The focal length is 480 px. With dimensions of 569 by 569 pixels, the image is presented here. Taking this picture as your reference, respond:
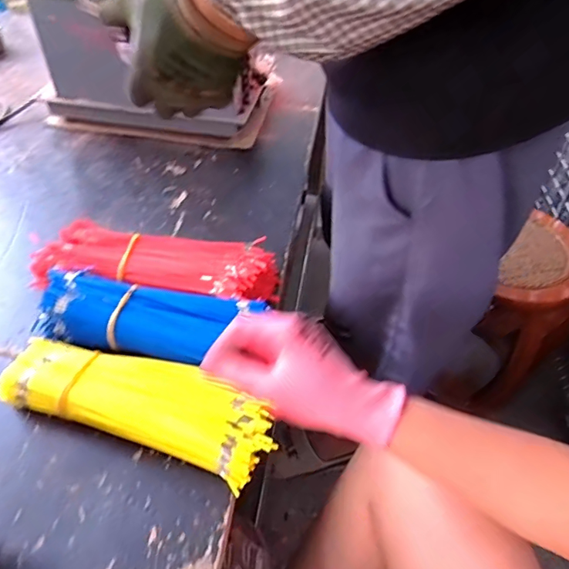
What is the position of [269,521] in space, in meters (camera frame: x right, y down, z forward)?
(-0.027, 0.448, 0.906)

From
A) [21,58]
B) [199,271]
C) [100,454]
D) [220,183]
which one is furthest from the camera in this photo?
[21,58]

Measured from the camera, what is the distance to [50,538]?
0.384m

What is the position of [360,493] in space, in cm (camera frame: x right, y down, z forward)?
(7.4, 20.5, 46.4)

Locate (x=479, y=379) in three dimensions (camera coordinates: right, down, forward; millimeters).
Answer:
(431, 211, 1039)

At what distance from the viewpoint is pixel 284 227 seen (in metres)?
0.655

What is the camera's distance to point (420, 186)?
41.6cm

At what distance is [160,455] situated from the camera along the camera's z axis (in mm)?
428

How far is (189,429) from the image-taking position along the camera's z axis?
1.356 ft

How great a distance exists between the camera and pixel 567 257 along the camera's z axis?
90.8cm

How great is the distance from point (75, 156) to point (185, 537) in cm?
59.8

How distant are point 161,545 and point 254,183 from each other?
49.8 centimetres

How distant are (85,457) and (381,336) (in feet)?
1.098

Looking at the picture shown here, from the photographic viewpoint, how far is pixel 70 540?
0.382 meters

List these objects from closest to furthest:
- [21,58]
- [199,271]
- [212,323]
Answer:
[212,323] < [199,271] < [21,58]

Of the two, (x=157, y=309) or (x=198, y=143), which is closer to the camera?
(x=157, y=309)

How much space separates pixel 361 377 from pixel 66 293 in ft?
1.024

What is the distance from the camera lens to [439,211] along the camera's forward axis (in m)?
0.431

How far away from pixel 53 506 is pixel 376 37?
0.431 metres

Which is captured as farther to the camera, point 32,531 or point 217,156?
point 217,156

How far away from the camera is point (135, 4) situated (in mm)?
421

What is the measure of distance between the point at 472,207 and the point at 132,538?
401 millimetres
